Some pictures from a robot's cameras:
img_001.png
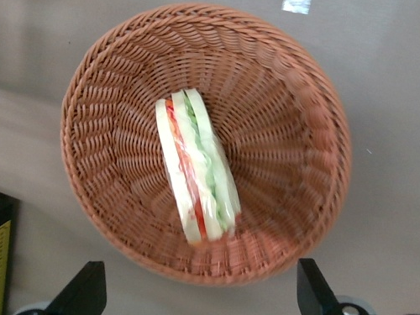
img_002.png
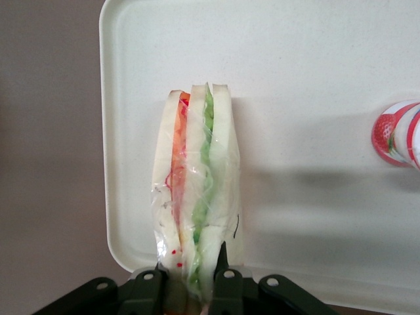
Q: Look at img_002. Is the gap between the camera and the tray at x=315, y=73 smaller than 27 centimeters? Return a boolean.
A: True
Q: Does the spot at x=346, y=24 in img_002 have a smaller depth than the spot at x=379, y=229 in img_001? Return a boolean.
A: True
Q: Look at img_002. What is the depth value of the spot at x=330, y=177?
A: 21.0 centimeters.
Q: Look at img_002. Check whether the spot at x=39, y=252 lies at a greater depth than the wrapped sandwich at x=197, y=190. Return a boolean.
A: True
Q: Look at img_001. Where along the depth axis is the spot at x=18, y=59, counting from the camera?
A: 39.0 centimeters.
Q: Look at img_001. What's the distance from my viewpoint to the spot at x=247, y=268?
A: 36.2 centimeters.
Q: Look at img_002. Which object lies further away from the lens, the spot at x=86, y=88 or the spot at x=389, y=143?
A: The spot at x=86, y=88.
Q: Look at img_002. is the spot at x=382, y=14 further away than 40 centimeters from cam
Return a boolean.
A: False
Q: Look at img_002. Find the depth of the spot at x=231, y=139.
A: 16.3 centimeters.
